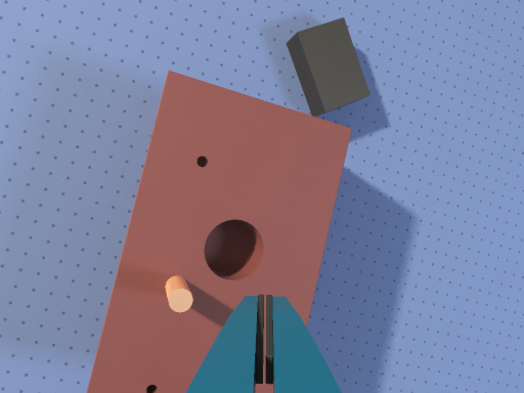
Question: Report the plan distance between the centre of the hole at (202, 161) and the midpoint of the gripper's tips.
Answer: 6.3 centimetres

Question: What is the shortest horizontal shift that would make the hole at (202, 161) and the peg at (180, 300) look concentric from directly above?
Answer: 7.0 centimetres

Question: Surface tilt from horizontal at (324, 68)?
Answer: 0°

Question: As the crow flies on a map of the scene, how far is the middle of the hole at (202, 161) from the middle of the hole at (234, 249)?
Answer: 5.3 centimetres

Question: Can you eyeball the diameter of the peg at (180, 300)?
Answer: 1.1 centimetres

